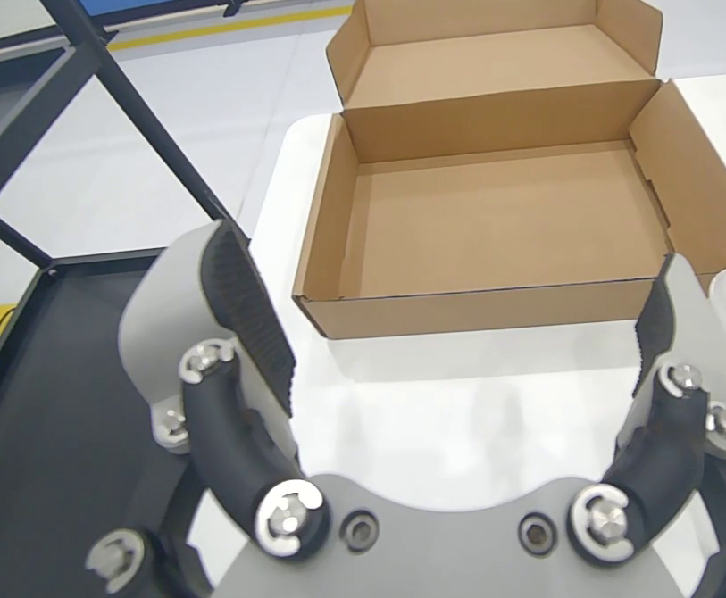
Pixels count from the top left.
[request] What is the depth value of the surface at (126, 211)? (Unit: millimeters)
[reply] 1335 millimeters
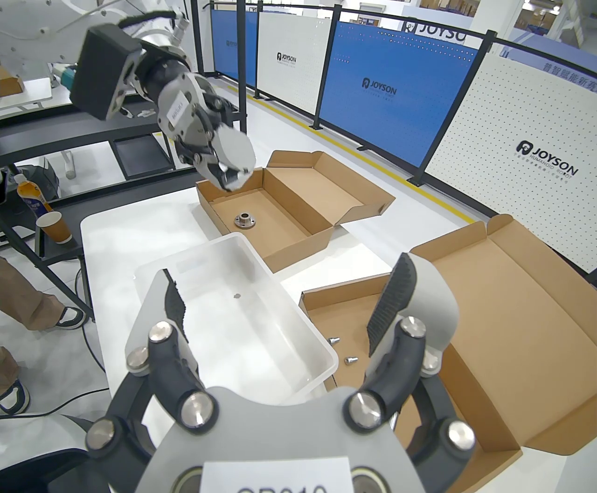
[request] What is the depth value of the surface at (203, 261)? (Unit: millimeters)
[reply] 423 millimeters
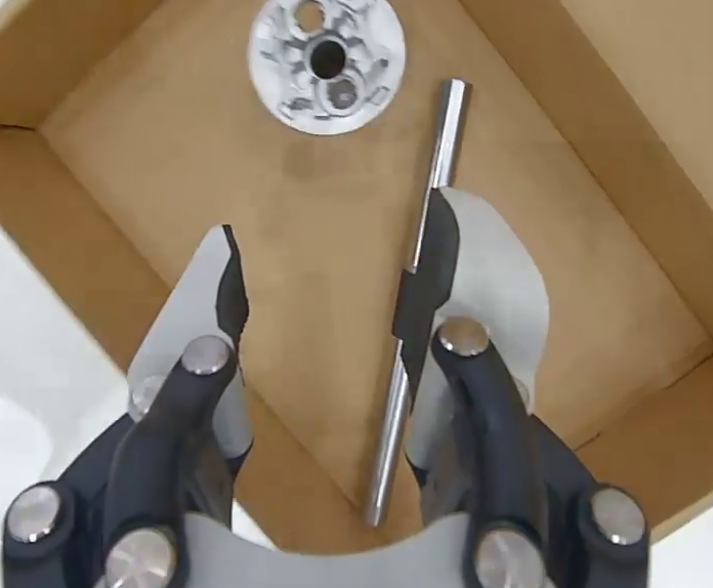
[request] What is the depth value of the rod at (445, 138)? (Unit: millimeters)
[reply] 214 millimeters
